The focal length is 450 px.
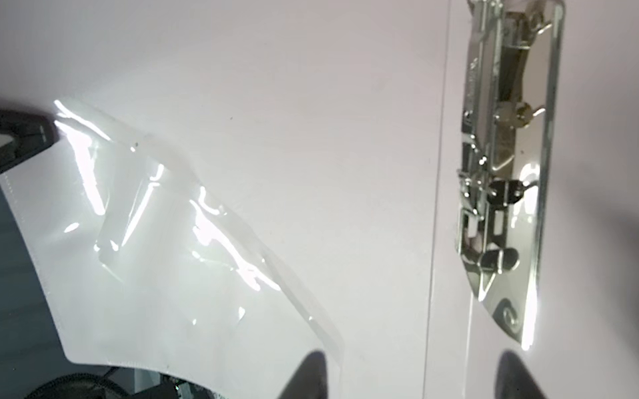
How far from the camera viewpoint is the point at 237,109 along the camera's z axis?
0.19 meters

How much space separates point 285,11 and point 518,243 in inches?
4.28

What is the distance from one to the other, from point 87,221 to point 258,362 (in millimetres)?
113

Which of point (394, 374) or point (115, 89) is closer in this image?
point (394, 374)

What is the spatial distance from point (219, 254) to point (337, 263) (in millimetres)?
66

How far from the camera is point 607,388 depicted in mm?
126

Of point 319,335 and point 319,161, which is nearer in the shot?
point 319,161

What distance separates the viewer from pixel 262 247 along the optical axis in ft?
0.71

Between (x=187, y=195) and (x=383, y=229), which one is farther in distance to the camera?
(x=187, y=195)

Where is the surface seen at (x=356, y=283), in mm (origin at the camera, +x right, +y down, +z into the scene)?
(17, 31, 194)

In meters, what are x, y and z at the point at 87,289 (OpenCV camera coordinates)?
(-0.120, 0.042, 0.287)

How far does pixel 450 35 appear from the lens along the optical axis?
5.00 inches

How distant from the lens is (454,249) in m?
0.16

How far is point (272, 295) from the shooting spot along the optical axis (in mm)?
225

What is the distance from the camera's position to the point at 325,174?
180mm

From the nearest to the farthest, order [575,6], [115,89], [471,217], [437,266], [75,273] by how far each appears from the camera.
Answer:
1. [575,6]
2. [471,217]
3. [437,266]
4. [115,89]
5. [75,273]

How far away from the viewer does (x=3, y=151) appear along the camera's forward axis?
0.788 ft

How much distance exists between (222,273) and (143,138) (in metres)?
0.07

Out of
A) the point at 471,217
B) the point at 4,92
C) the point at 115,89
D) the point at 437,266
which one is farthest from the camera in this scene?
the point at 4,92

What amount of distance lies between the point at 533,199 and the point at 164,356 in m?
0.23

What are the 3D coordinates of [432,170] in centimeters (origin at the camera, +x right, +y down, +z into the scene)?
(3.9, -0.9, 15.2)

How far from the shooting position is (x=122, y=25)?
0.681 feet
